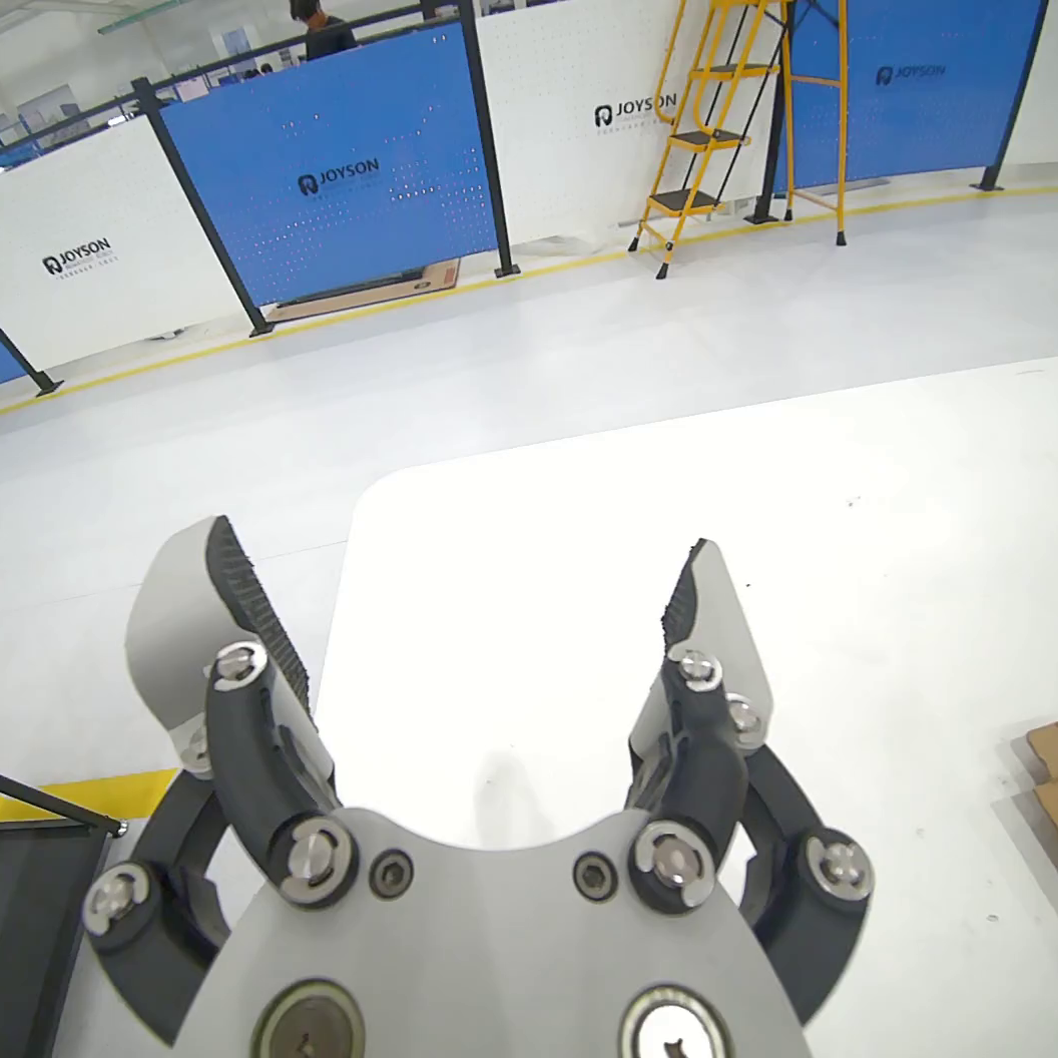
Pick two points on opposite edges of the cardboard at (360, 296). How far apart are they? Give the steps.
Real size ≈ 108.7 cm
Edges: (268, 319), (457, 272)
Apparent size = √((457 − 268)² + (319 − 272)²) = 195 px
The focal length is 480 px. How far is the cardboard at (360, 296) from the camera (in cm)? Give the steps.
Distance from the camera = focal length × real size / apparent size = 480 × 108.7 / 195 = 267.6 cm
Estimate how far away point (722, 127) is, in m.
2.063
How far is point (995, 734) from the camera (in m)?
0.223
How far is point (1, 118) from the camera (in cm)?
211.2
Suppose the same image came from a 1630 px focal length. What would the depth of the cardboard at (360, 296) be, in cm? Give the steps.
Distance from the camera = focal length × real size / apparent size = 1630 × 108.7 / 195 = 908.6 cm
